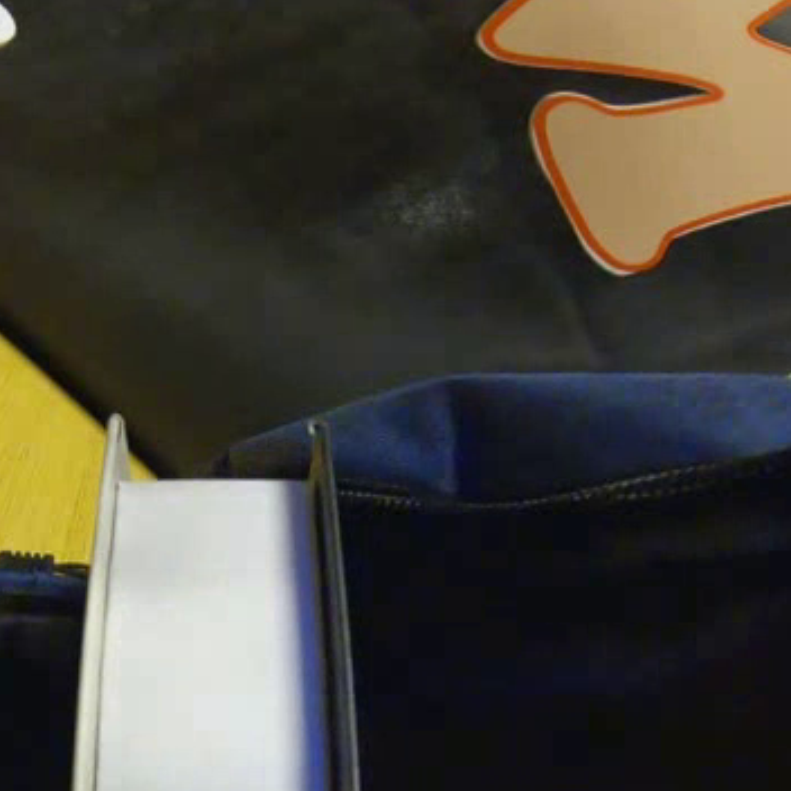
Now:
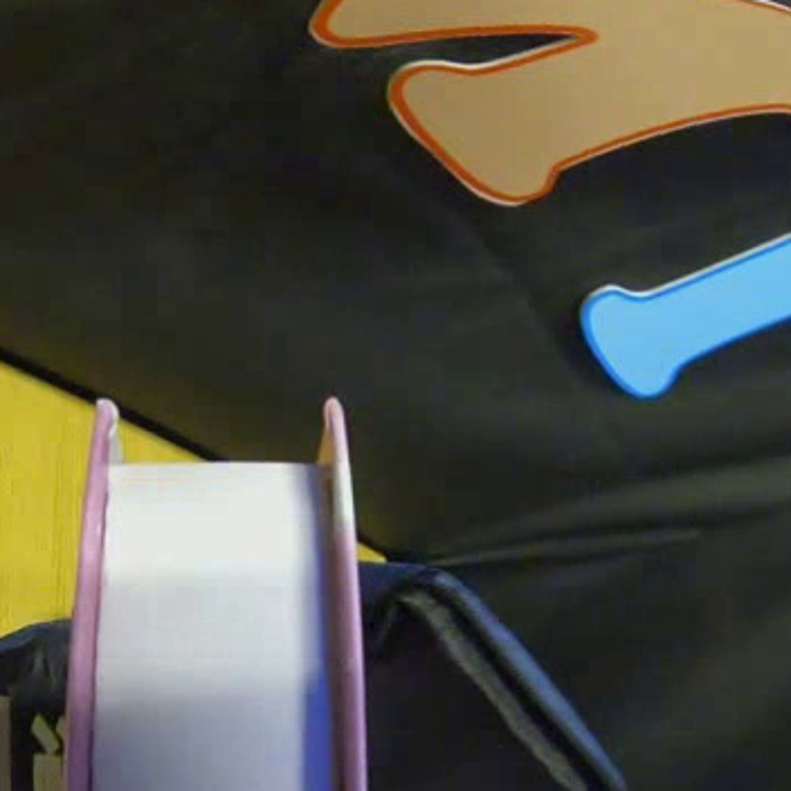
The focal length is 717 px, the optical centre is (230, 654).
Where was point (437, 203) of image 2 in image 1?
[551, 245]
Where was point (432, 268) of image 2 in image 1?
[532, 322]
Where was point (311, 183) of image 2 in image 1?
[434, 193]
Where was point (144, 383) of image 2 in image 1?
[191, 409]
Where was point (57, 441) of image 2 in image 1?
[75, 448]
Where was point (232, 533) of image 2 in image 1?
moved
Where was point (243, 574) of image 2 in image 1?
moved
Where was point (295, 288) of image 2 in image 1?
[387, 317]
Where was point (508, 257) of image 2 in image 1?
[608, 324]
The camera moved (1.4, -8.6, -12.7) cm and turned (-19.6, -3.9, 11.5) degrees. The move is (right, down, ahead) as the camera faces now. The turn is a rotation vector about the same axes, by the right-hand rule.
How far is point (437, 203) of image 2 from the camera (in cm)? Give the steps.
In image 1: (551, 245)
Lens distortion: too large to triangulate
Estimated depth ≈ 31.2 cm
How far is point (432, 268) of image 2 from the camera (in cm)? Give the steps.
In image 1: (532, 322)
Lens distortion: too large to triangulate
Estimated depth ≈ 36.6 cm
